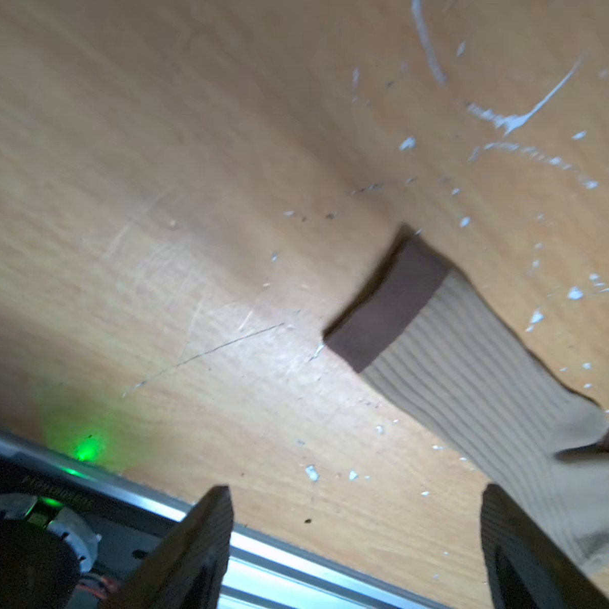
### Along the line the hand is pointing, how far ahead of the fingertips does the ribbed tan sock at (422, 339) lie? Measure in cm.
The forward offset of the ribbed tan sock at (422, 339) from the gripper's fingertips along the gripper's pointing direction is 9.9 cm.

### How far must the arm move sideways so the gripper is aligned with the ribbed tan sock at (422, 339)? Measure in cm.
The lateral offset of the ribbed tan sock at (422, 339) from the gripper fingertips is 4.4 cm right.

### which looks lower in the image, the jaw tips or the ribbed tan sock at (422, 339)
The jaw tips are lower in the image.

